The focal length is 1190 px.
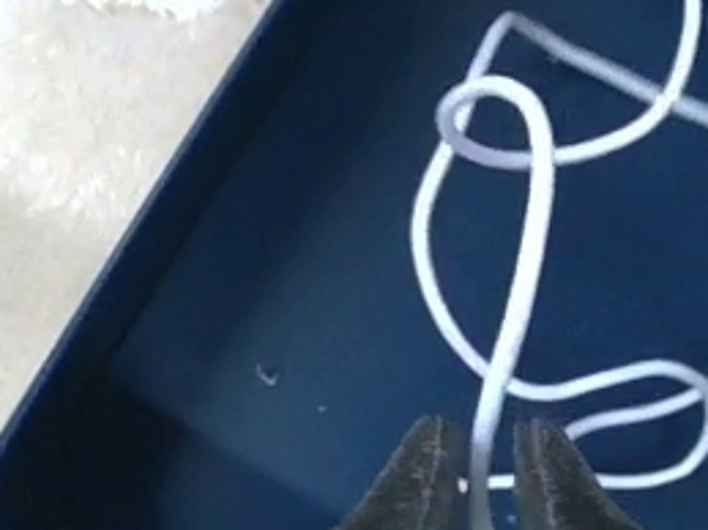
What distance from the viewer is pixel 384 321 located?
0.253m

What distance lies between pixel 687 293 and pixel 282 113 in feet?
0.310

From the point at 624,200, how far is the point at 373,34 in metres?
0.064

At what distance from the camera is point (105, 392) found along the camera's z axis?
0.251m

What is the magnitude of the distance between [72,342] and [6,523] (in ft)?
0.108

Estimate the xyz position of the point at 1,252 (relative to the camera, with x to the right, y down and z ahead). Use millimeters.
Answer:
(-73, -2, 259)

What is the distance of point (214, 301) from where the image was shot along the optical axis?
0.254 metres

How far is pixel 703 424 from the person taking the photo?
250 millimetres

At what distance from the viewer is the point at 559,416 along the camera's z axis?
0.252 meters

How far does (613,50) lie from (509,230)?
45mm

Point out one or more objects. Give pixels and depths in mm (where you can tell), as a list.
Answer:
- separate white cable (534, 228)
- navy tray (140, 353): 254 mm

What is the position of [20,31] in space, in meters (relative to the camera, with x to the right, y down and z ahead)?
(-0.069, -0.049, 0.260)

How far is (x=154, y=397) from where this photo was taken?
25.4 cm

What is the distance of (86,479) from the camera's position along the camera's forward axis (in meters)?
0.251

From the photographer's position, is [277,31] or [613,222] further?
[613,222]

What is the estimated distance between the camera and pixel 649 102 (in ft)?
0.830
